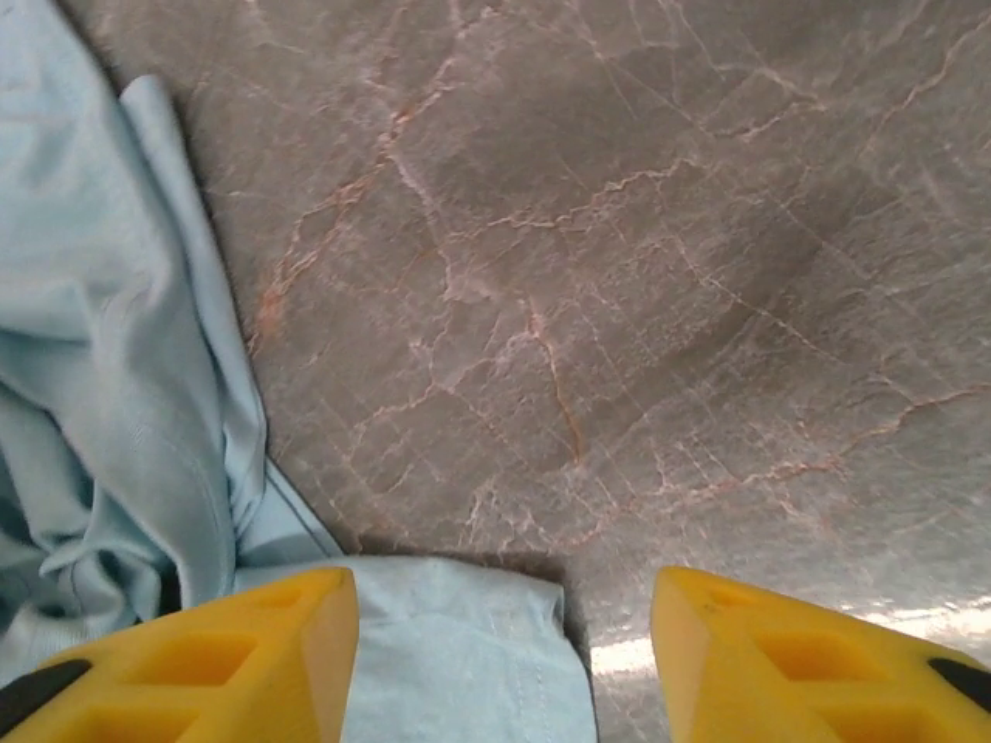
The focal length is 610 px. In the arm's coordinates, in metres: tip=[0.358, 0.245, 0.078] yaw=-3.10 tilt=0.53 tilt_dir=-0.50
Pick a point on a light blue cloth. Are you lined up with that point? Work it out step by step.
Light blue cloth: pixel (143, 488)
Spot straight below the gripper: (613, 472)
Error right in the picture ≈ -0.117 m
Error up in the picture ≈ -0.010 m
Picture right, in the arm's axes = (cos(yaw), sin(yaw)) = (cos(-3.10), sin(-3.10)) = (-0.999, -0.042)
Picture up, in the arm's axes = (-sin(yaw), cos(yaw)) = (0.042, -0.999)
Move = error right · picture right + error up · picture up = -0.117 · (-0.999, -0.042) + (-0.010) · (0.042, -0.999) = (0.116, 0.015) m
Goal = tip + move = (0.358, 0.245) + (0.116, 0.015) = (0.474, 0.260) m
Distance to move = √(0.116² + 0.015²) = 0.117 m
Lined up (within 0.02 m)? 0.117 ≥ 0.02, so no
